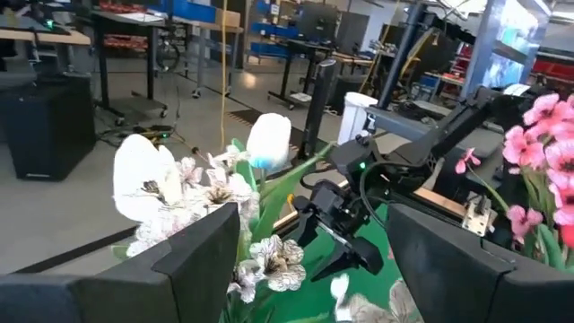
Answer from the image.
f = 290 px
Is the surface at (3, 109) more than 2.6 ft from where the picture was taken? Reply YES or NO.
YES
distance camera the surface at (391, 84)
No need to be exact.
4 ft
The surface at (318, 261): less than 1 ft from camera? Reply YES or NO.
NO
